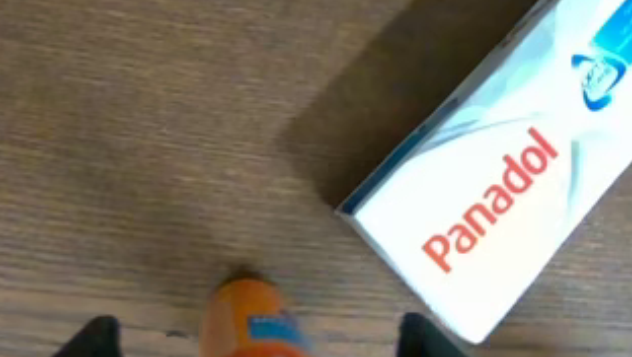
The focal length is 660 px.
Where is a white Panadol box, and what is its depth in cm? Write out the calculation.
Position in the image: (468, 207)
Opposite edges: (476, 67), (605, 190)
Apparent size = √((605 − 476)² + (190 − 67)²) = 178 px
Physical size ≈ 5.1 cm
Depth = focal length × physical size / apparent size = 660 × 5.1 / 178 = 18.9 cm
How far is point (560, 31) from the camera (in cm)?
18.7
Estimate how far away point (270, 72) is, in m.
0.21
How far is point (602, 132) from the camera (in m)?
0.19
